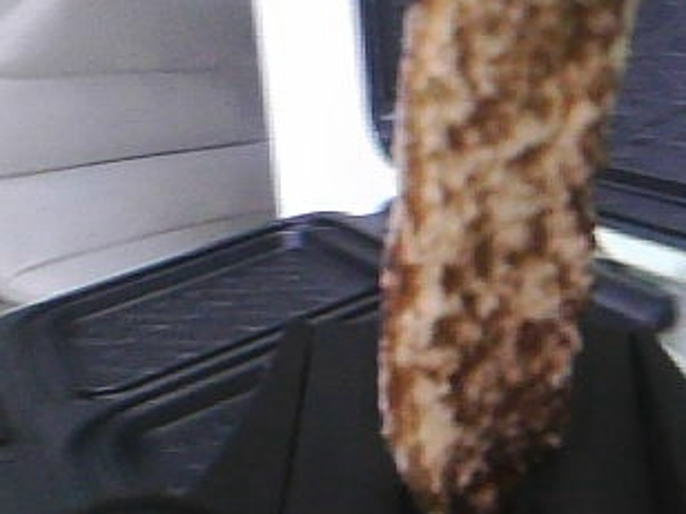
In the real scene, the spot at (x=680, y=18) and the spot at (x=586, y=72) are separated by 0.223 metres, point to point.
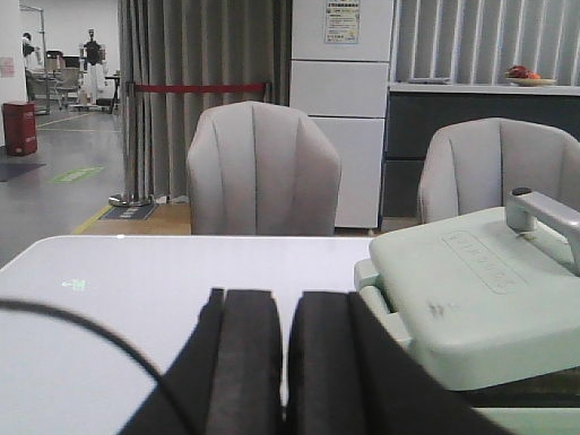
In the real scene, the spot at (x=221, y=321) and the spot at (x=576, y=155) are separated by 1.445 metres, point to point.
